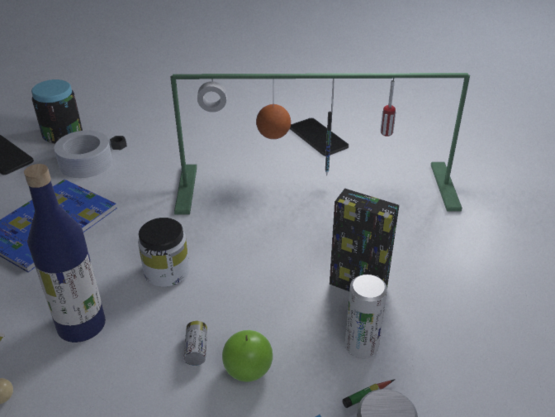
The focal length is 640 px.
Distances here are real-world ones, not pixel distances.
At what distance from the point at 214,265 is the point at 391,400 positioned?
0.46m

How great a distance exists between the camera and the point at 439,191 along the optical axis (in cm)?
130.1

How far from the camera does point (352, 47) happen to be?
6.062 ft

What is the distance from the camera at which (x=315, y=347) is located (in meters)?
0.99

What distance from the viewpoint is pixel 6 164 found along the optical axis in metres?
1.37

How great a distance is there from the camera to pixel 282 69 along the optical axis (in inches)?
68.35

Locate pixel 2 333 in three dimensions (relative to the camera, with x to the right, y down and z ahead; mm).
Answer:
(-433, 198, 1019)

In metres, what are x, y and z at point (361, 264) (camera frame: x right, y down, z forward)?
(0.137, 0.091, 1.033)

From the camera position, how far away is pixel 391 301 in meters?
1.07

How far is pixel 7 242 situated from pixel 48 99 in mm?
358

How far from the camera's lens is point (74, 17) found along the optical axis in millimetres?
2017

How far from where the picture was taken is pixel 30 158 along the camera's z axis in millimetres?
1390

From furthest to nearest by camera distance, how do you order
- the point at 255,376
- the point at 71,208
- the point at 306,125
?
1. the point at 306,125
2. the point at 71,208
3. the point at 255,376

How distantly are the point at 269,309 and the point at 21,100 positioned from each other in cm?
93.9

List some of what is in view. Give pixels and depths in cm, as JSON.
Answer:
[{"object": "jar", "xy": [163, 251], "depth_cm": 104.7}, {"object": "phone", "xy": [1, 154], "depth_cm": 140.3}, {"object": "battery", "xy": [195, 343], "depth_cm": 95.9}]

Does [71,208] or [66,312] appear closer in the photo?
[66,312]

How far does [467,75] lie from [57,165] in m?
0.87
